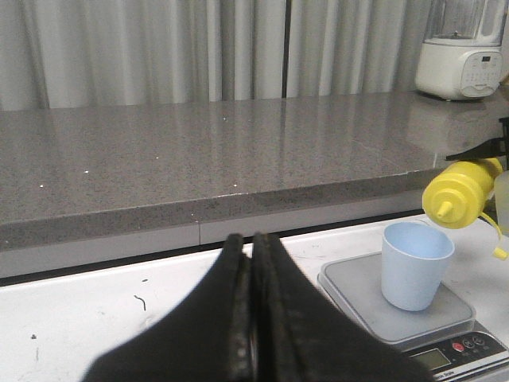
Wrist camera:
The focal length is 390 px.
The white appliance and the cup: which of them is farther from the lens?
The white appliance.
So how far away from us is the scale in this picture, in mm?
Approximately 454 mm.
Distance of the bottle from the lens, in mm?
Approximately 440 mm.
